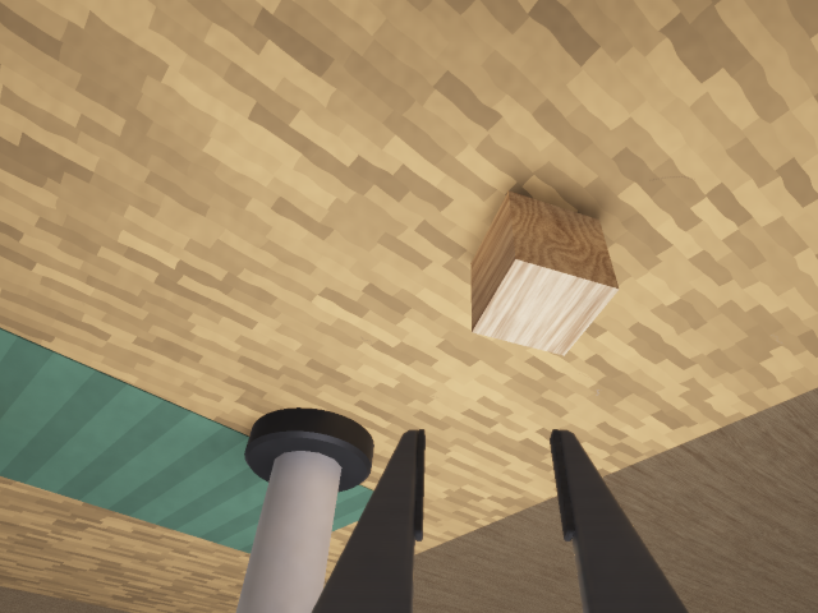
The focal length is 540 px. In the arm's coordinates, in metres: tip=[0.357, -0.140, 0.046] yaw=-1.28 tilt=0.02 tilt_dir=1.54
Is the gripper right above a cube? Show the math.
Cube: pixel (540, 275)
Going straight down, the gripper lands at: (476, 131)
Gap right in the image ≈ 0.026 m
Gap up in the image ≈ -0.036 m
Image right, in the arm's axes = (cos(yaw), sin(yaw)) = (cos(-1.28), sin(-1.28)) = (0.287, -0.958)
Image up, in the arm's axes = (-sin(yaw), cos(yaw)) = (0.958, 0.287)
Move = gap right * image right + gap up * image up = 0.026 * (0.287, -0.958) + (-0.036) * (0.958, 0.287) = (-0.027, -0.035) m
Target = tip + move = (0.357, -0.140) + (-0.027, -0.035) = (0.330, -0.175) m
Distance to move = sqrt((-0.027)^2 + (-0.035)^2) = 0.044 m
Lined up (within 0.02 m)? 0.044 >= 0.02, so no
